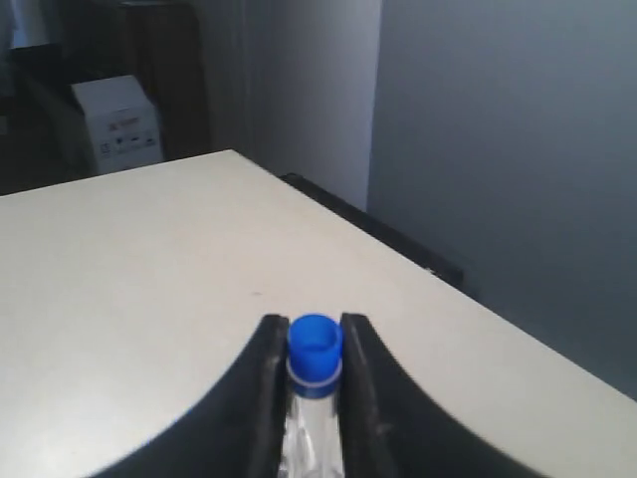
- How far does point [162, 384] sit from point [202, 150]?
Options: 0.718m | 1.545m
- 1.545m
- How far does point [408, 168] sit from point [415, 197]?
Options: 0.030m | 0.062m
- 0.062m
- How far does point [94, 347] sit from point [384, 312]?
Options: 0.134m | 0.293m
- 0.293m
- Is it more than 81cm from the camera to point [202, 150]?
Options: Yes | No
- Yes
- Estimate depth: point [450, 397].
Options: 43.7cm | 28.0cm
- 43.7cm
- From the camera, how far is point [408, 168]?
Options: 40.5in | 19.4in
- 40.5in
